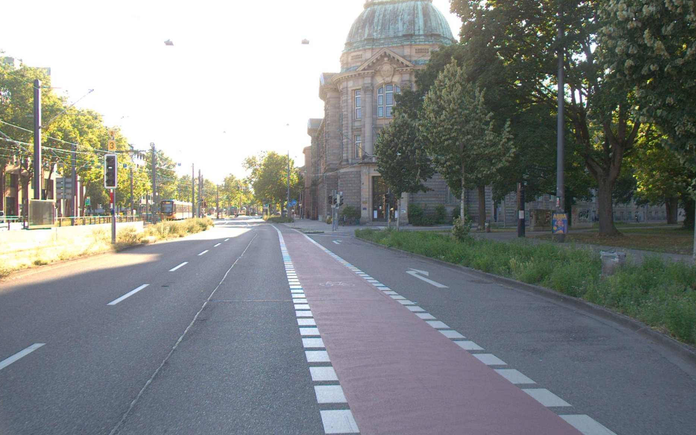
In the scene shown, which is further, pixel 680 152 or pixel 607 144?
pixel 607 144

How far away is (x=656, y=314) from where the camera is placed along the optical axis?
8.22 meters

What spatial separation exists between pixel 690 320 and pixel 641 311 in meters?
1.72

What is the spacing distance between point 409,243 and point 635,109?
14.4 m

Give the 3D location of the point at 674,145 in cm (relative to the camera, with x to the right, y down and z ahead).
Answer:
(586, -123, 1072)

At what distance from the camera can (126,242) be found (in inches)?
972

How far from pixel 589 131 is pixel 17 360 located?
117ft

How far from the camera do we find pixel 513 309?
9.98m

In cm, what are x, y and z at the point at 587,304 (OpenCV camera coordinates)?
(415, 144, 1041)

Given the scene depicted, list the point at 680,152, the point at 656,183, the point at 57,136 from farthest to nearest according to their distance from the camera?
the point at 57,136
the point at 656,183
the point at 680,152

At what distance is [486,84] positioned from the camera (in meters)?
27.9

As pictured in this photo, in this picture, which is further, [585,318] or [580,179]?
[580,179]

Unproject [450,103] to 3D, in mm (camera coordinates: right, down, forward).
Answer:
(3917, -4176, 22965)

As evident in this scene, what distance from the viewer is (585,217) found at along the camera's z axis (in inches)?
1774

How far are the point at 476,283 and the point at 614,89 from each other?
5097mm

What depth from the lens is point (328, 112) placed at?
261 feet

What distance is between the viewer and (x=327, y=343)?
7.02 meters

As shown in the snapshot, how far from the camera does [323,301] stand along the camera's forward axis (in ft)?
34.0

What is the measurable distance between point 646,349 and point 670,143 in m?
5.12

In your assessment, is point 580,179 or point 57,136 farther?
point 57,136

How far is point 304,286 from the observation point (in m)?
12.5

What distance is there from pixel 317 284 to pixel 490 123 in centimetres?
1842

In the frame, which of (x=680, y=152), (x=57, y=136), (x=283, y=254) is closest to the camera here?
(x=680, y=152)
